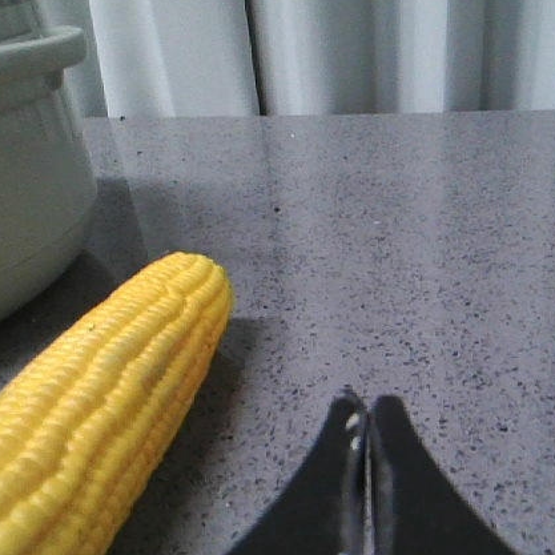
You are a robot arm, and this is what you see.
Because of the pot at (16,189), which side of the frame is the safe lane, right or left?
right
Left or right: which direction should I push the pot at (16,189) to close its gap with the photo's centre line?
right
